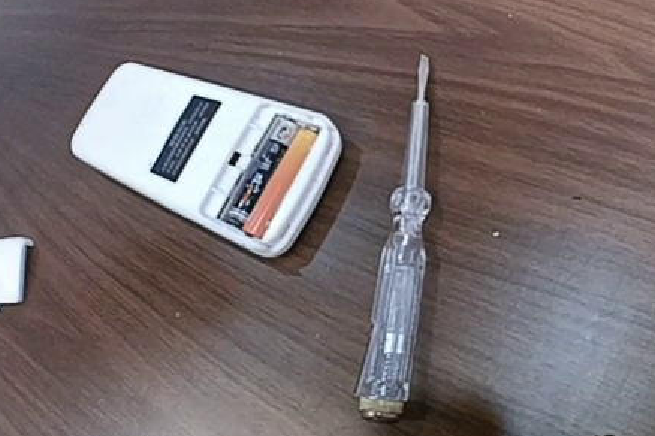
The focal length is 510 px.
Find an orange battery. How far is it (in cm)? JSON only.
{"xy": [284, 173], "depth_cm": 17.5}
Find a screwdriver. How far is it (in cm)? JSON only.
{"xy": [382, 390], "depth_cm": 14.0}
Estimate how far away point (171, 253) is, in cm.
19.4
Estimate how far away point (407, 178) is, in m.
0.169
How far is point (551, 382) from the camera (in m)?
0.138
